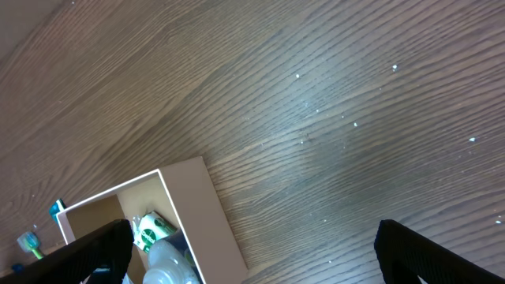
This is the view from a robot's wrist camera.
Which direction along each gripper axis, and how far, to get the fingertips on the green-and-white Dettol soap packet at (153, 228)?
In the tool frame, the offset from the fingertips to the green-and-white Dettol soap packet at (153, 228) is 5.9 in to the left, 8.4 in down and 9.0 in forward.
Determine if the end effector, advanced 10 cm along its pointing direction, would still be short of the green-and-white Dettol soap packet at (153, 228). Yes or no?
yes
